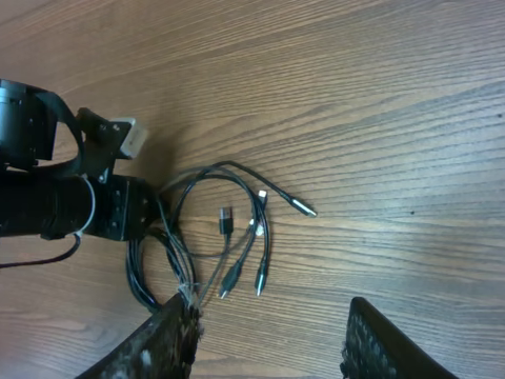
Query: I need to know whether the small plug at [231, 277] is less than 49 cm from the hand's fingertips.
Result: Yes
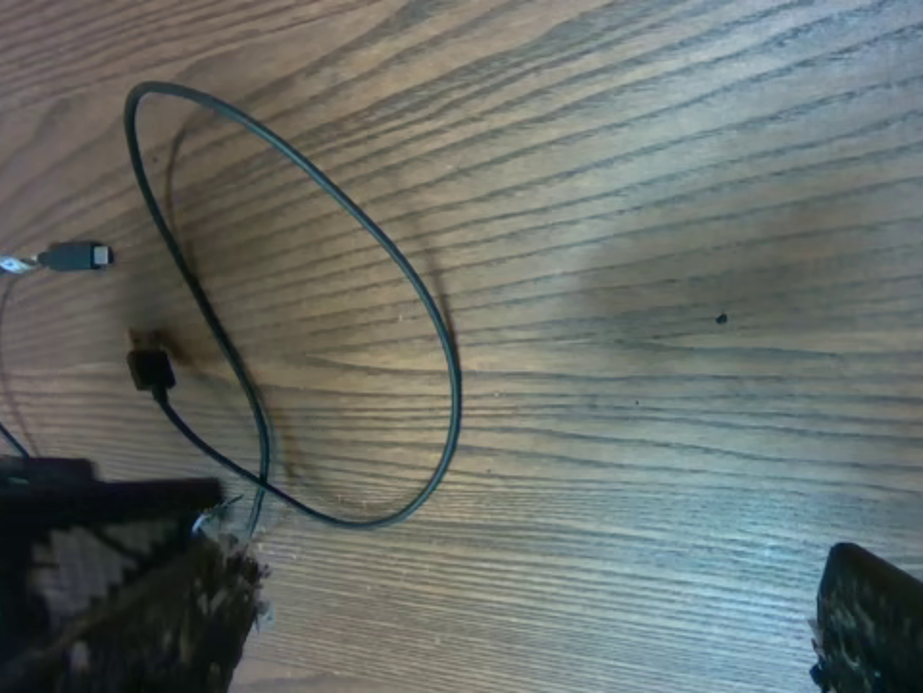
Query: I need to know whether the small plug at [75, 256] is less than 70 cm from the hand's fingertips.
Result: Yes
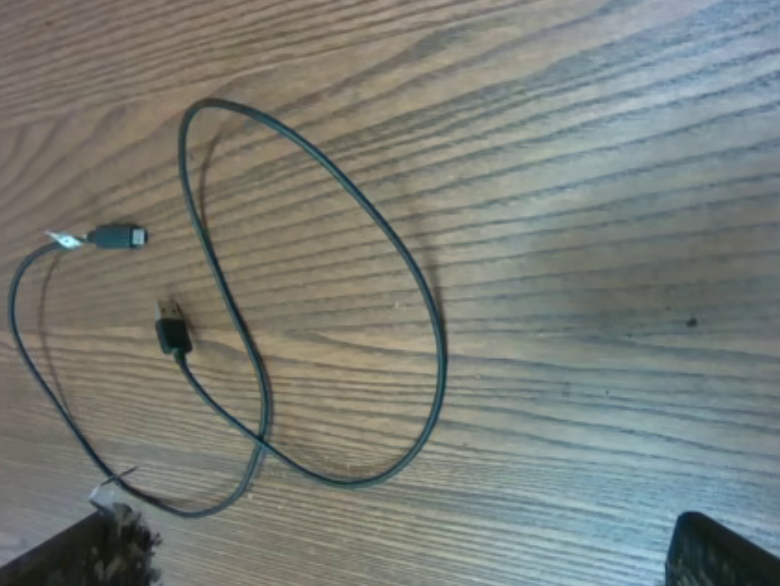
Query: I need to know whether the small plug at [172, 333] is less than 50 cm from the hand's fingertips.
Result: Yes
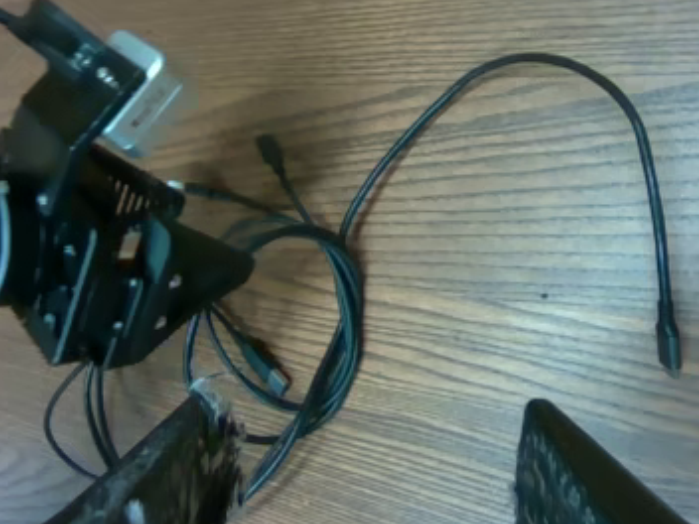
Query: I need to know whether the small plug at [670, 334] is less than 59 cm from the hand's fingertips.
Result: Yes
